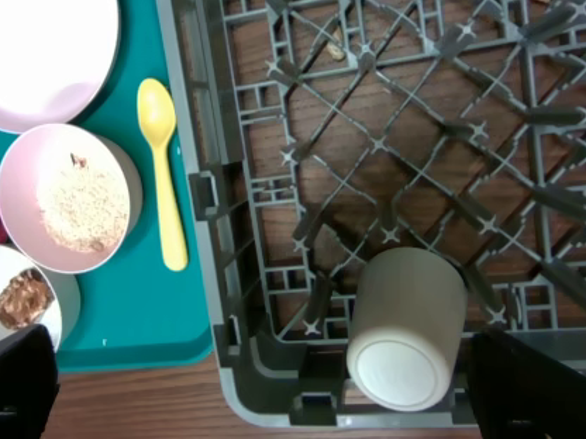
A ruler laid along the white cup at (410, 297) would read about 102 mm.
